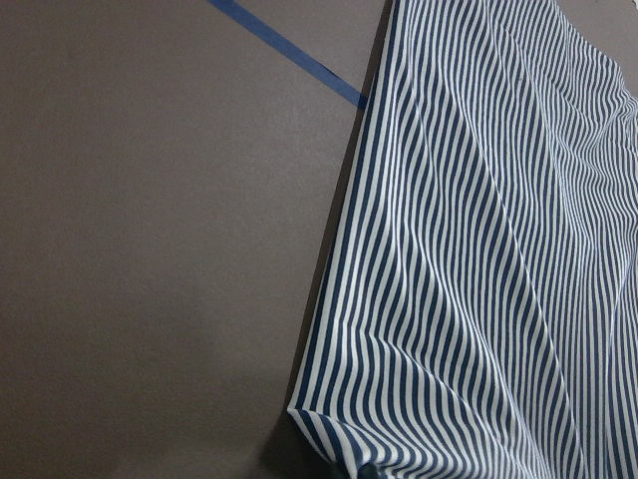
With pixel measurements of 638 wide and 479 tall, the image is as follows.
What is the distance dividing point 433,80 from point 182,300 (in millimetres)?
209

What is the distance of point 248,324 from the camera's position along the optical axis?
189mm

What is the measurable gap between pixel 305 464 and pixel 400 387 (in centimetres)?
5.5

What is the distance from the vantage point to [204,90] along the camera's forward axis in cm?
20.0

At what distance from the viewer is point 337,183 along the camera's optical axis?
231 millimetres

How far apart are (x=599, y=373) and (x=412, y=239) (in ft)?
0.623

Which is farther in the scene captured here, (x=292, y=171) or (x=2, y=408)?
(x=292, y=171)

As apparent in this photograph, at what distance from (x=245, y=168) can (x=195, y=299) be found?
0.062 meters

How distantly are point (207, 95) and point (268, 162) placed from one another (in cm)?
3.8

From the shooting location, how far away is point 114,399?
0.511ft

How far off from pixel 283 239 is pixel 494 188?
0.163 metres

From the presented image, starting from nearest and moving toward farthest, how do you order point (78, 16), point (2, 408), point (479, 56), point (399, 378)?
1. point (2, 408)
2. point (78, 16)
3. point (399, 378)
4. point (479, 56)

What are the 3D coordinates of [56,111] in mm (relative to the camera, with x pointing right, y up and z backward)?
(-94, 47, -165)

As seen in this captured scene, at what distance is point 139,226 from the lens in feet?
0.567

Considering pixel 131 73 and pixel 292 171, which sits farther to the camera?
pixel 292 171

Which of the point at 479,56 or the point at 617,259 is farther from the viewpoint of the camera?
the point at 617,259

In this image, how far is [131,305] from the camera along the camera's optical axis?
0.542 feet

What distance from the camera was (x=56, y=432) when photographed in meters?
0.145

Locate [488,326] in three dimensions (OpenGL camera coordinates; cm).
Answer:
(9.8, -4.9, -27.0)

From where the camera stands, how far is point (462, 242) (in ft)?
0.893

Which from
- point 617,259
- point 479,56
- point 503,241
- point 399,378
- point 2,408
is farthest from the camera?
point 617,259

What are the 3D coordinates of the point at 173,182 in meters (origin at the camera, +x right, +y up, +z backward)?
(-0.058, 0.024, -0.184)

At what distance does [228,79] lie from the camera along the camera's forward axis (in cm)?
20.9
